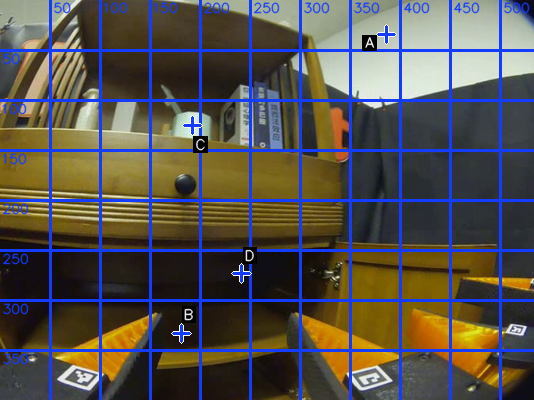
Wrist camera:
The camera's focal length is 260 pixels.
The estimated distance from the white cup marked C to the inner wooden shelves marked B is 17.6 inches.
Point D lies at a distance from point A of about 63.6 inches.
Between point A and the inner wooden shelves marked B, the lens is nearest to the inner wooden shelves marked B.
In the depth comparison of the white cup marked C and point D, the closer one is the white cup marked C.
